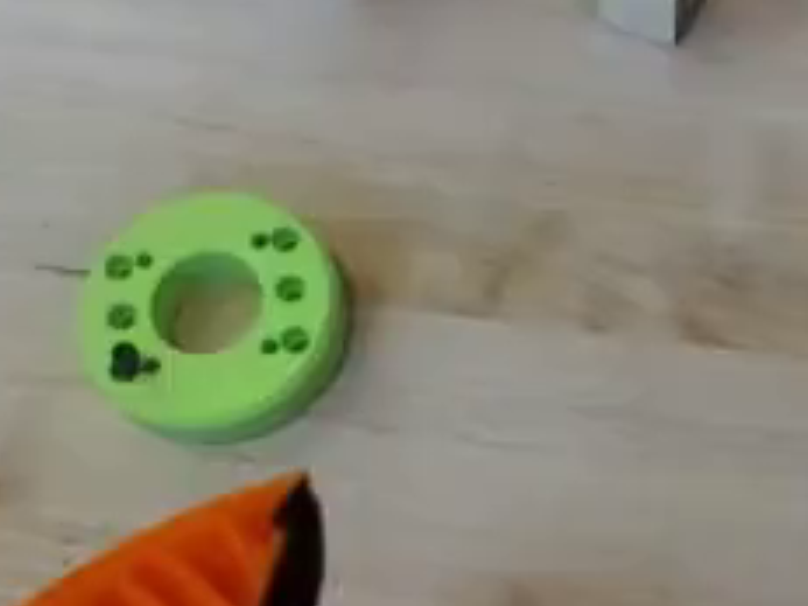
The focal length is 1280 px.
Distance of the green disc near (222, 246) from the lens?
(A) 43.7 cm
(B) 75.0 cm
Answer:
(A)
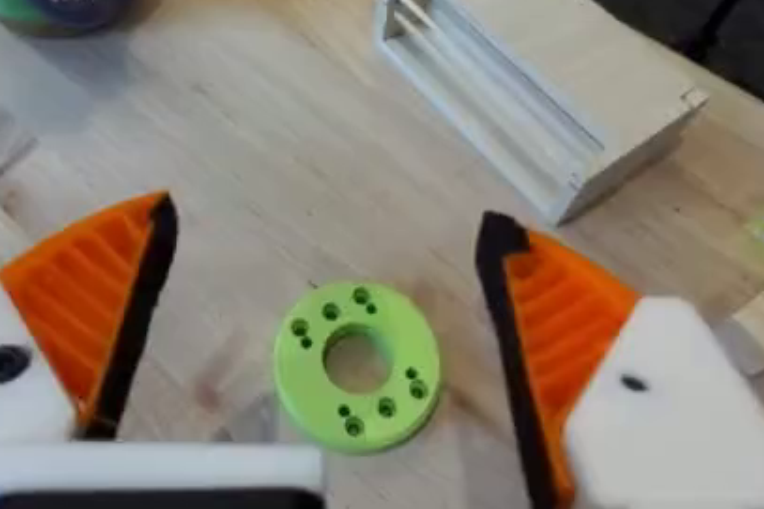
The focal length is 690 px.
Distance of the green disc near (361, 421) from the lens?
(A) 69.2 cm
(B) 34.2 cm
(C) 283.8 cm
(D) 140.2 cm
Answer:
(B)
